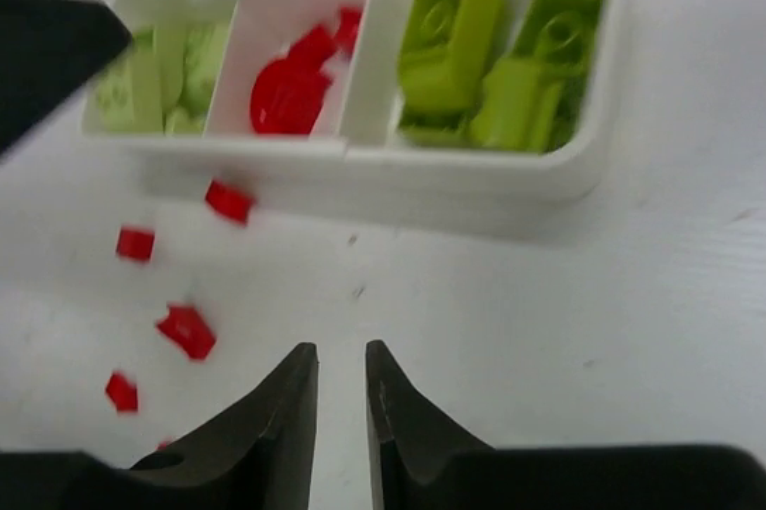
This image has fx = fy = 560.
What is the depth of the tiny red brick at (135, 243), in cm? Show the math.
Physical span ≈ 2.1 cm
Opposite edges: (119, 240), (152, 247)
Span in pixels = √((152 - 119)² + (247 - 240)²) = 34 px
Depth = focal length × physical span / span in pixels = 560 × 2.1 / 34 = 34.6 cm
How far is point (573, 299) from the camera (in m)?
0.215
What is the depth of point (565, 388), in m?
0.211
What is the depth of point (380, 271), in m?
0.264
